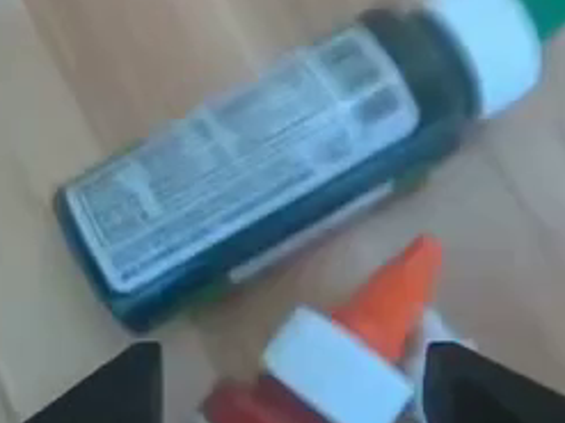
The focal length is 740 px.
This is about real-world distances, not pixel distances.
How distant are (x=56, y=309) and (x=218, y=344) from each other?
37 millimetres

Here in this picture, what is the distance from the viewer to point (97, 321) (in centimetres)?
16.3

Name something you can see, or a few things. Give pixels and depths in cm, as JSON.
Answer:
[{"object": "green food coloring bottle", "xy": [280, 129], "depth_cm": 13.7}]

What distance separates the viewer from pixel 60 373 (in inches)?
6.32

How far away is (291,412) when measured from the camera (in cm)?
13.4

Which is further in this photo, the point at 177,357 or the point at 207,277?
the point at 177,357

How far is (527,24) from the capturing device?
14.7 centimetres

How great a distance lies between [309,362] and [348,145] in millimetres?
40

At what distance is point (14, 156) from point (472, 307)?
0.357 feet

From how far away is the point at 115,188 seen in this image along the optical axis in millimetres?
135

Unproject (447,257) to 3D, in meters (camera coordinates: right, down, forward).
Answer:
(0.036, 0.010, 0.166)

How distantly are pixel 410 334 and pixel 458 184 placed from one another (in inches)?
1.55

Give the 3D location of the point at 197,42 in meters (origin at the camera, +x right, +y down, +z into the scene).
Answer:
(-0.020, -0.040, 0.176)

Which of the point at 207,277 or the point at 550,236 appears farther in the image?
the point at 550,236

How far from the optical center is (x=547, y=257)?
0.166 metres

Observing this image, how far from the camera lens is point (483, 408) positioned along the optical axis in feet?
0.287

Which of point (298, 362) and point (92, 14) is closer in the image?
point (298, 362)

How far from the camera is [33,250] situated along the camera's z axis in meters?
0.166
